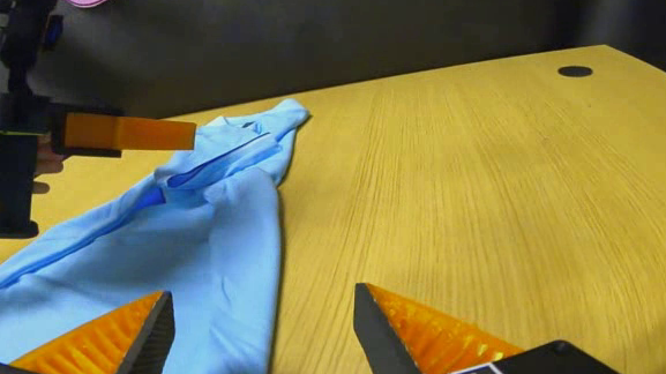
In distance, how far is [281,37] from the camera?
0.628 metres

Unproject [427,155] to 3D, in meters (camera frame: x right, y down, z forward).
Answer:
(0.096, -0.033, 0.362)

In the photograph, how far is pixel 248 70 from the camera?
2.221ft

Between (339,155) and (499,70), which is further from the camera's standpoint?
(499,70)

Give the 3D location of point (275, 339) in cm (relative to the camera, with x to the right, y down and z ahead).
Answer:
(-2.9, 10.3, 20.0)

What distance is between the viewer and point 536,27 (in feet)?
1.832

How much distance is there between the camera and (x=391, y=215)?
0.288 metres

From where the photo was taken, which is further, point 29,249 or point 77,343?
point 29,249

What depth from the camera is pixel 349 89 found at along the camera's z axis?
25.08 inches

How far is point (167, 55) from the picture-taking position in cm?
66.3

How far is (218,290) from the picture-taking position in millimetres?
237

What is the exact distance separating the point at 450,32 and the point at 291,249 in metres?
0.539

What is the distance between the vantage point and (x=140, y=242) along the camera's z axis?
311mm

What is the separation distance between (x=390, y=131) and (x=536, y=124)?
17.5 cm

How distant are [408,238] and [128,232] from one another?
0.871 feet

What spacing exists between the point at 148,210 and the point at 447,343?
1.146ft

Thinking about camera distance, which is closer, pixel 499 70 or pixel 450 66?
pixel 499 70

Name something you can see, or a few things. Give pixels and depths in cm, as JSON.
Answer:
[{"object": "shirt", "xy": [202, 252], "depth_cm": 28.5}]
